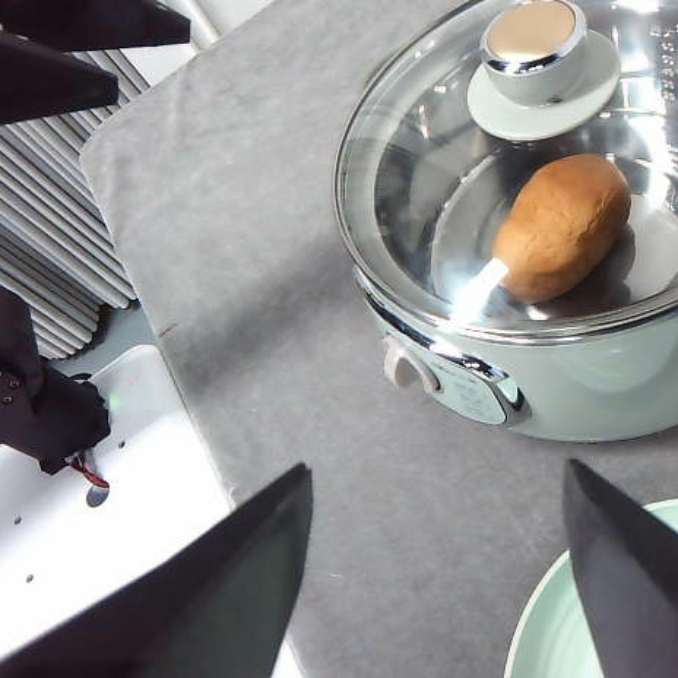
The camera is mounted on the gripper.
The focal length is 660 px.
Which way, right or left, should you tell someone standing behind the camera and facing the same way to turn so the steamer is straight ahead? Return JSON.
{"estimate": "right"}
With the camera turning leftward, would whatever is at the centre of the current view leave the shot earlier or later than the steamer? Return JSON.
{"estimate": "later"}
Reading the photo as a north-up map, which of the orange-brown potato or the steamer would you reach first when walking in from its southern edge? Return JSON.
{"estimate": "the steamer"}
